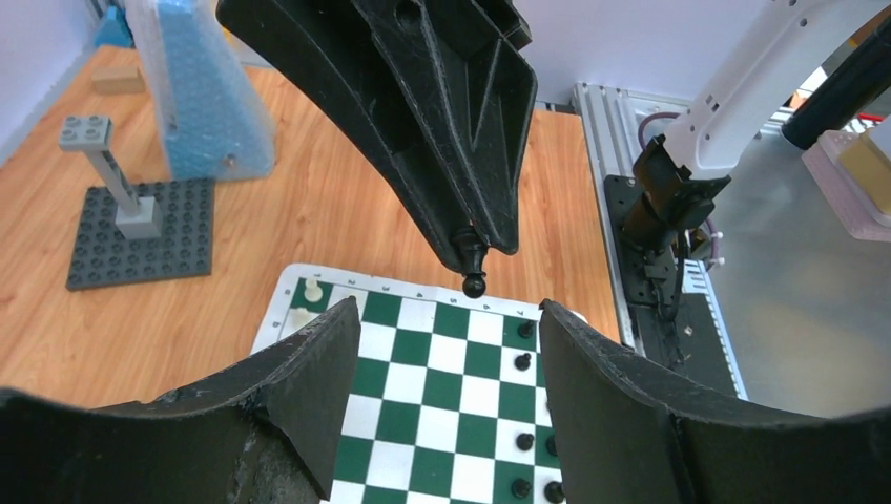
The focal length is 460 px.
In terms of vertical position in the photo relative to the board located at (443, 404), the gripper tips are further up.
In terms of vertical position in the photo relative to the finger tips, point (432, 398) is further down.
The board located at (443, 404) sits 30.8 centimetres from the gripper's fingertips.
